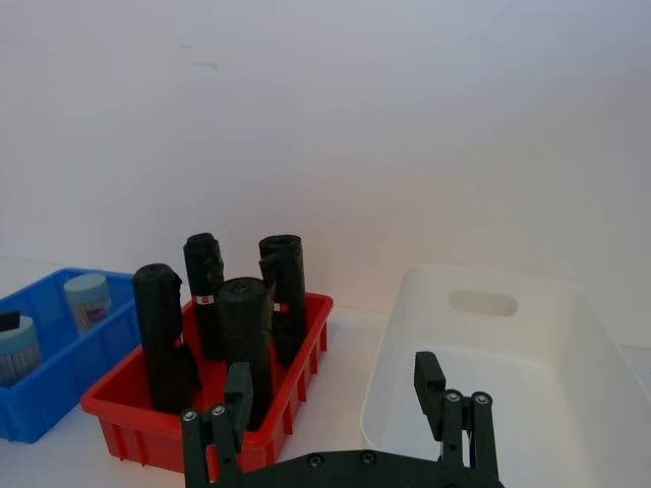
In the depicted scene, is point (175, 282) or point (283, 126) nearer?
point (175, 282)

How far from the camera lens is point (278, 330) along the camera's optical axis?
0.462 m

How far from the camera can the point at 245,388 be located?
15.2 cm

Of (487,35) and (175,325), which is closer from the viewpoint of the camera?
(175,325)

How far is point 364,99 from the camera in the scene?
505 mm

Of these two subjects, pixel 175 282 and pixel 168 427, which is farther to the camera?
pixel 175 282

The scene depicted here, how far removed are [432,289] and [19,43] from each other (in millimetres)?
712

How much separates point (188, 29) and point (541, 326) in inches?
23.12

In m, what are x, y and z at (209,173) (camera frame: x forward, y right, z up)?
(0.606, -0.174, 0.108)

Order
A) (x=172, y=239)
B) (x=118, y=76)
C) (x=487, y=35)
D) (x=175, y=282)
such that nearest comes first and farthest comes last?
(x=175, y=282) < (x=487, y=35) < (x=118, y=76) < (x=172, y=239)

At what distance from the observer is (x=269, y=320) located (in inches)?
13.65

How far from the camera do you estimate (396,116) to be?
0.502m

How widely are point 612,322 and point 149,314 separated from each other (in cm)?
55.9

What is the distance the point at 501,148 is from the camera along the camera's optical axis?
0.480m

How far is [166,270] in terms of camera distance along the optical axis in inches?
14.67

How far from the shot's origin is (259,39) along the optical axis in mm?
515

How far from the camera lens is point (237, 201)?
611 millimetres

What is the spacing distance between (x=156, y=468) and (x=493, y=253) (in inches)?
17.98

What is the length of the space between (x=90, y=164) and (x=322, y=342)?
0.488 metres

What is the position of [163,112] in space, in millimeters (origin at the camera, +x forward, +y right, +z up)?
(591, -238, 196)

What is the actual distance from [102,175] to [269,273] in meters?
0.413

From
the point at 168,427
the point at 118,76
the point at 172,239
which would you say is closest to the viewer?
the point at 168,427

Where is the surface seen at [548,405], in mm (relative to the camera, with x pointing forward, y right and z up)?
(417, 236, -169)
